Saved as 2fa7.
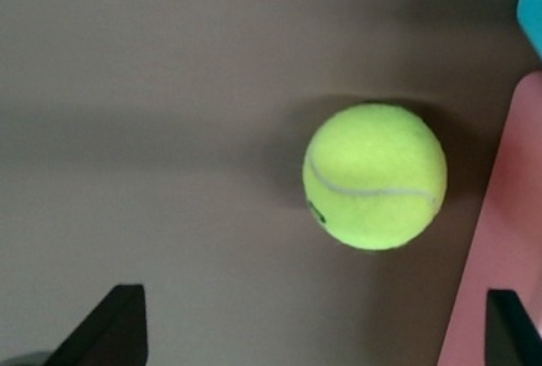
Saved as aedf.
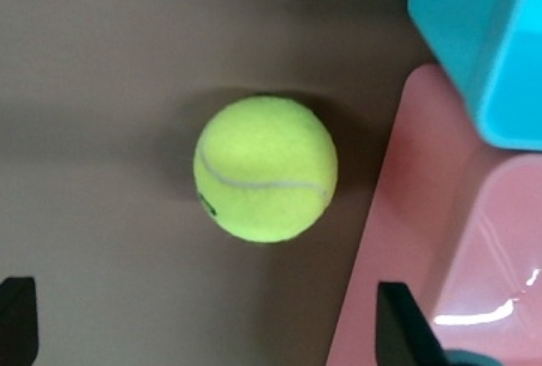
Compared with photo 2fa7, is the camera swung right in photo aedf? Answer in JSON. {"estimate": "yes"}
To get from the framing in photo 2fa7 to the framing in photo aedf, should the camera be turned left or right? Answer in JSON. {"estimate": "right"}
